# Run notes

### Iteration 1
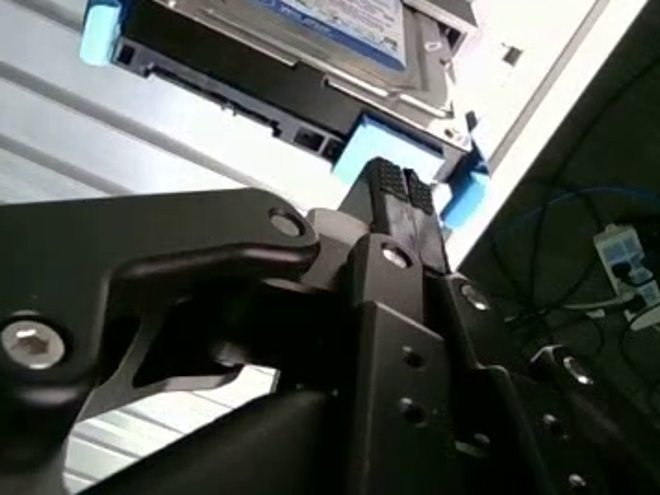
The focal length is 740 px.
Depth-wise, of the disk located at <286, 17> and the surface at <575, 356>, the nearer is the surface at <575, 356>.
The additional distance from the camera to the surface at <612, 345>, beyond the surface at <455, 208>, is 1245 millimetres.

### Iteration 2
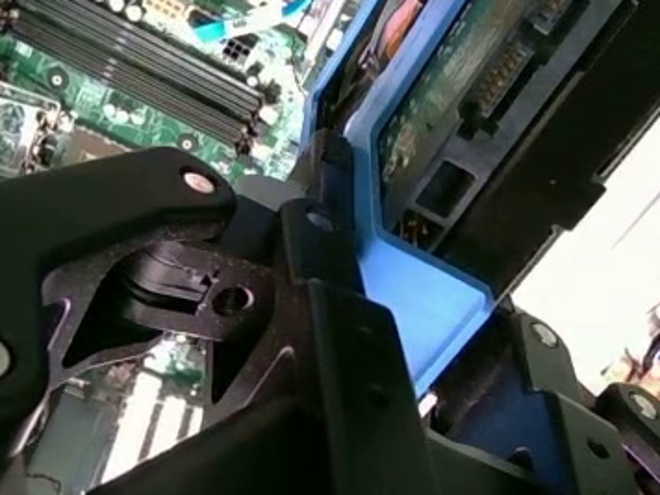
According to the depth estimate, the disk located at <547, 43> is 119 millimetres from the camera.
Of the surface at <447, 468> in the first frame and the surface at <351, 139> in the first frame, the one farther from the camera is the surface at <351, 139> in the first frame.
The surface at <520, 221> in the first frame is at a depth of 1340 millimetres.
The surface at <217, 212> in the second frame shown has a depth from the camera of 112 millimetres.
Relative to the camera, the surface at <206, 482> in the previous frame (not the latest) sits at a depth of 72 millimetres.
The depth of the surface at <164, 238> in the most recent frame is 105 millimetres.
